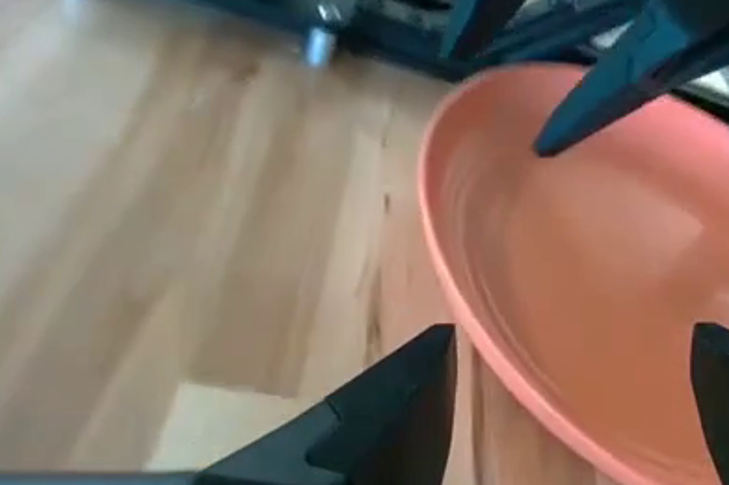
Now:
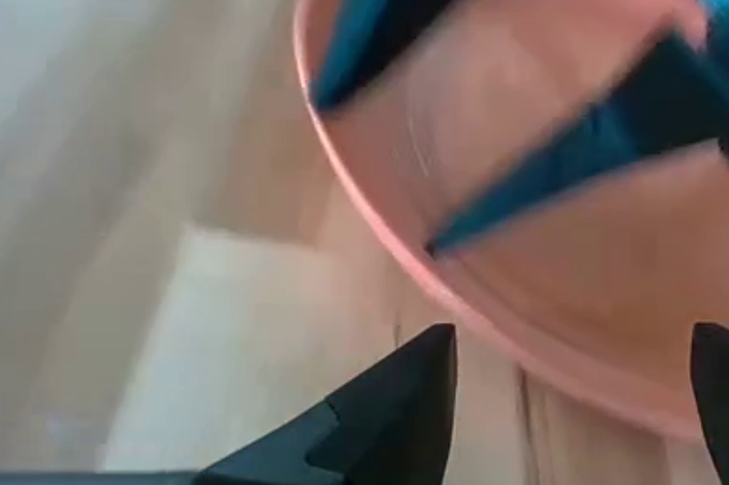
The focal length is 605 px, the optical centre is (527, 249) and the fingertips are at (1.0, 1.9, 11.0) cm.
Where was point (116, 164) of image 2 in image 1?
[115, 320]
